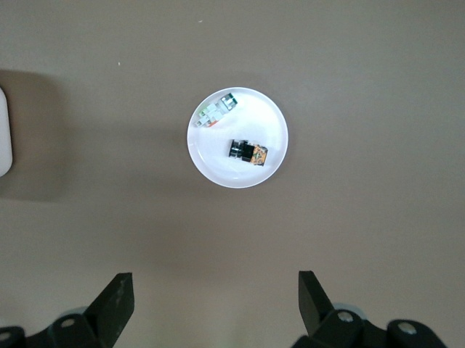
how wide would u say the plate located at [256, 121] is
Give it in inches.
I'd say 7.2 inches.
